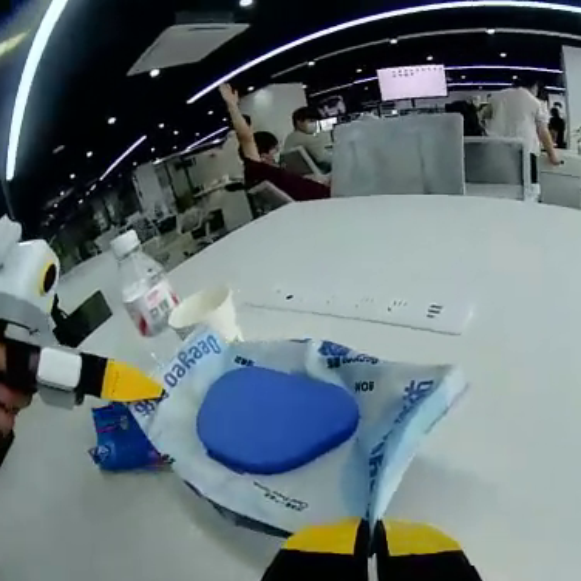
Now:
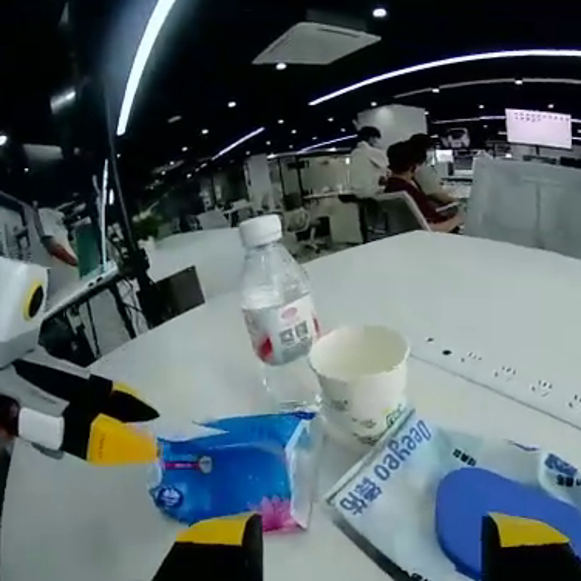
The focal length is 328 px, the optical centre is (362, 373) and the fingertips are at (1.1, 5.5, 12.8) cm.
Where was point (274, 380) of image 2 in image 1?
[156, 349]
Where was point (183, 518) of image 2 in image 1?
[112, 467]
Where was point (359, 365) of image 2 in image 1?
[198, 313]
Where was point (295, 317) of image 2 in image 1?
[157, 297]
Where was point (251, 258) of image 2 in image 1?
[122, 266]
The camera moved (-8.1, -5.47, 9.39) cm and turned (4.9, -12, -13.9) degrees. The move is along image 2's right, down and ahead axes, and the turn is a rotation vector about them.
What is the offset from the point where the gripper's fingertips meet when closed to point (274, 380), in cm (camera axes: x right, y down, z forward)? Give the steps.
Match in image 1: (156, 349)
Lens distortion: too large to triangulate
Depth ≈ 29.2 cm
Right of the camera ≈ -8.1 cm
Down from the camera ≈ 0.6 cm
From the fingertips = (right, down, depth) − fingertips = (-8.1, 0.6, 29.2) − (1.1, 5.5, 12.8) = (-9.2, -4.9, 16.4) cm
Is that point where the fingertips would close? no
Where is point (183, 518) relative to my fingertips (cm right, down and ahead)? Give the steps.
Match in image 1: (112, 467)
Lens distortion: too large to triangulate
Depth ≈ 20.9 cm
Right of the camera ≈ -14.0 cm
Down from the camera ≈ 11.3 cm
From the fingertips = (right, down, depth) − fingertips = (-14.0, 11.3, 20.9) − (1.1, 5.5, 12.8) = (-15.1, 5.8, 8.1) cm
Is that point where the fingertips would close? no
